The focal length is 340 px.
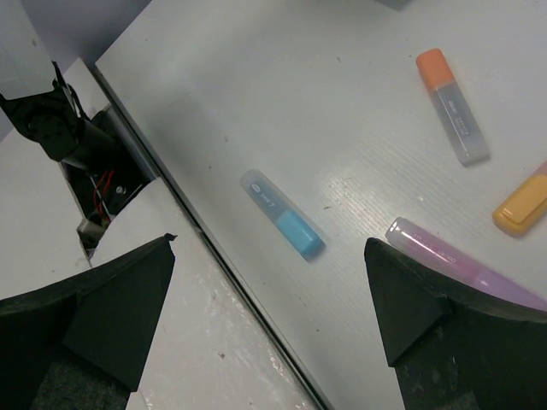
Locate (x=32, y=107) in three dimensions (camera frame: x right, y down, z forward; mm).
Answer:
(-271, -104, 361)

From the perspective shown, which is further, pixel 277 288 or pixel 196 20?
pixel 196 20

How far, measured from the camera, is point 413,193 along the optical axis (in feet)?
0.957

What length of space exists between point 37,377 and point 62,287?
0.026 meters

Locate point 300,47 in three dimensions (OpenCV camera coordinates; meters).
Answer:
(0.024, -0.190, 0.410)

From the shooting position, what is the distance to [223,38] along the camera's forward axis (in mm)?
482

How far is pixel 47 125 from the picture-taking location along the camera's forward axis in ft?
1.241

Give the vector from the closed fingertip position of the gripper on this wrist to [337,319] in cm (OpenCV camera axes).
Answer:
(5.3, 8.0, 13.3)

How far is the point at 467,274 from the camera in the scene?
246 millimetres

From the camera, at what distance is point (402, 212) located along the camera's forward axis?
0.954 feet

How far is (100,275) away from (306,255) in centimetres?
23.0

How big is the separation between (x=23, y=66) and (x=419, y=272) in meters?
0.414

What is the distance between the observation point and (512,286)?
23.3cm

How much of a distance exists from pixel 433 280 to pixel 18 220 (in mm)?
651

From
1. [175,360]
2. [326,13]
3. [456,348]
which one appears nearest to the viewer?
[456,348]

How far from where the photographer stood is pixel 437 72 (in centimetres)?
30.3

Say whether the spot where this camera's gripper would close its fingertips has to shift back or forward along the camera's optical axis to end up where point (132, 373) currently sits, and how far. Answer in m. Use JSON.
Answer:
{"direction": "back", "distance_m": 0.039}

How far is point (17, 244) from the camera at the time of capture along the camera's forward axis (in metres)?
0.520

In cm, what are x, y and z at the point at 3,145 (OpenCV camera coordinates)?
(-54.6, -11.2, 65.4)

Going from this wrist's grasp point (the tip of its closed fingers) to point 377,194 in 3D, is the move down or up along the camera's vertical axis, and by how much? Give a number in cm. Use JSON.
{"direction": "up", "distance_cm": 2.7}

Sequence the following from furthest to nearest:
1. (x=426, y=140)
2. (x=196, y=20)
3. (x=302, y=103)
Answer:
(x=196, y=20) > (x=302, y=103) > (x=426, y=140)

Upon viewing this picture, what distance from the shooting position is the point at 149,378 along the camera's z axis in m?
0.337

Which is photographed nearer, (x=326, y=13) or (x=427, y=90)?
(x=427, y=90)

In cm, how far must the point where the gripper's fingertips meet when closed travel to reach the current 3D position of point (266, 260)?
18.5

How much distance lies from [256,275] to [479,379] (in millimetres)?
275

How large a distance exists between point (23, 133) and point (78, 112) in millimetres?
117

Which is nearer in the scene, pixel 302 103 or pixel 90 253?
pixel 302 103
